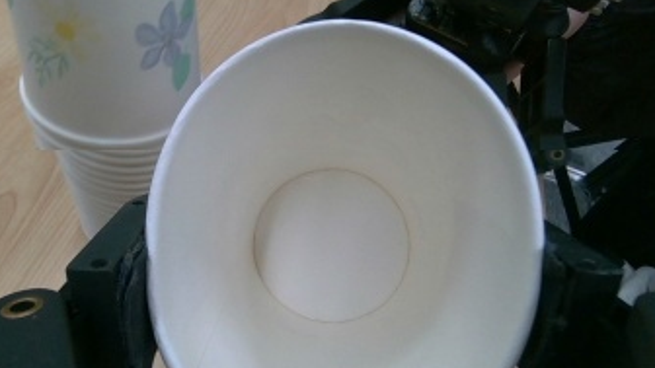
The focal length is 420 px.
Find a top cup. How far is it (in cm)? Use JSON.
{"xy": [106, 32], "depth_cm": 13.2}
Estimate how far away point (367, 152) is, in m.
0.11
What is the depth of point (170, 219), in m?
0.08
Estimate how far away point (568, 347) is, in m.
0.07
